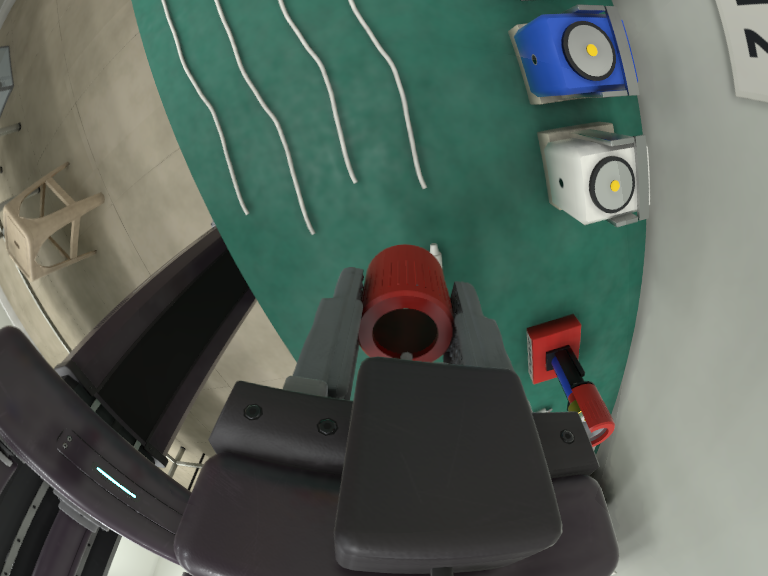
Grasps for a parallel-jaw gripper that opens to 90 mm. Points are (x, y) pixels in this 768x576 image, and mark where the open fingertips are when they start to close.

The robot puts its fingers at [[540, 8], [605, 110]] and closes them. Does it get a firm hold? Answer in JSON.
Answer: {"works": true}

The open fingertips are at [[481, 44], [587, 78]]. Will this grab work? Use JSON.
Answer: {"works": false, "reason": "finger_hits_object"}

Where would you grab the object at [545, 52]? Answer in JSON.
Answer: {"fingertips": [[561, 0], [587, 112]]}

